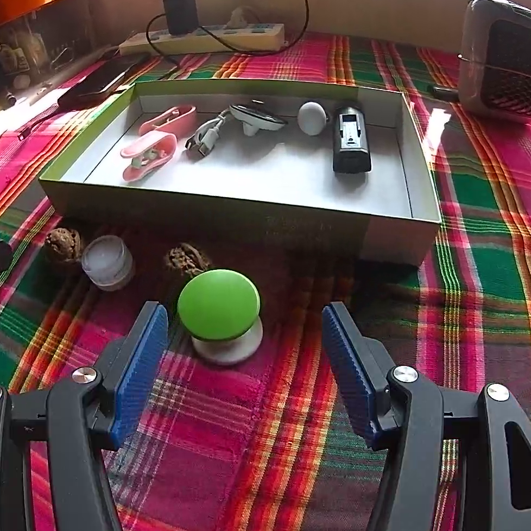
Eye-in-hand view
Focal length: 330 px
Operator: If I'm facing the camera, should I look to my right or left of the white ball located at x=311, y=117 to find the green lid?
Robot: right
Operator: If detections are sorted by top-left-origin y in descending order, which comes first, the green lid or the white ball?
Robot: the green lid
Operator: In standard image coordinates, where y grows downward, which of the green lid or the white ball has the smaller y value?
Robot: the white ball
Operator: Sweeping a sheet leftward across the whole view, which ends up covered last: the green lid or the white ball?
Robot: the green lid
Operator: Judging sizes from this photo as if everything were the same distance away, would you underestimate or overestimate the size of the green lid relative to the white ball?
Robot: overestimate
